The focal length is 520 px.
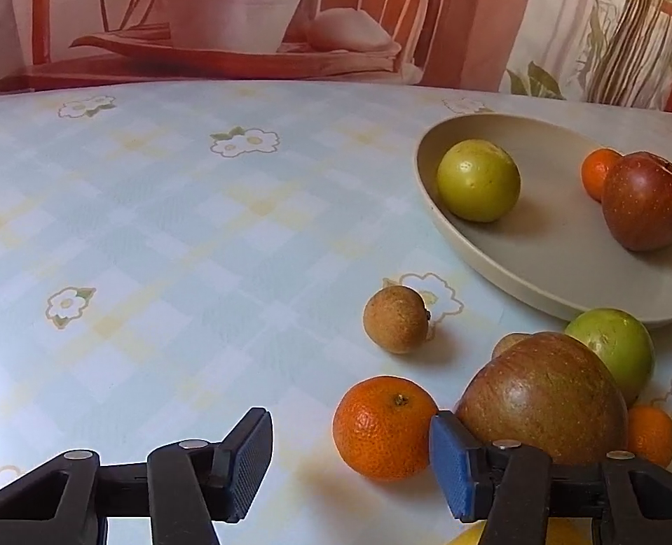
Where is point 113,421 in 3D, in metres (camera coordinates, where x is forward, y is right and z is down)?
(0.181, -0.085, 0.056)

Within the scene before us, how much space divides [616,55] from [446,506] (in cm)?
64.0

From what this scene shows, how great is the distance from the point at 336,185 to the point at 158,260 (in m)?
0.115

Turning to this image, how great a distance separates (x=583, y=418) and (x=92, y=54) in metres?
0.528

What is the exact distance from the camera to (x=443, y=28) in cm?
52.4

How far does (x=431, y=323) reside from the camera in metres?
0.239

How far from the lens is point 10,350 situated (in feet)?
0.639

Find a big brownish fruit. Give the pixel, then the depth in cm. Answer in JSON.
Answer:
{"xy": [544, 401], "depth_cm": 13.9}

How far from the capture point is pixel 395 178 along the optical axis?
320 mm

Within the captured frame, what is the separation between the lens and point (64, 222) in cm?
25.7

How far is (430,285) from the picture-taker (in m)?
0.256

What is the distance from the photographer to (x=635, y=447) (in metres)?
0.166

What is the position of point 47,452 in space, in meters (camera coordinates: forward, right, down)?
(0.167, -0.108, 0.066)

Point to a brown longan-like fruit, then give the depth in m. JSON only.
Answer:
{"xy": [395, 319], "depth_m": 0.207}

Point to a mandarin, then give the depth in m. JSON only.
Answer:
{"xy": [385, 427], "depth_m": 0.162}

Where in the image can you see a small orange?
(597, 171)

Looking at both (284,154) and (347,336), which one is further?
(284,154)

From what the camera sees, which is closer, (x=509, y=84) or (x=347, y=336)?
(x=347, y=336)

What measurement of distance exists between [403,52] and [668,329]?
0.404 metres

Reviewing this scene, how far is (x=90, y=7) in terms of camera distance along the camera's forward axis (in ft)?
1.400
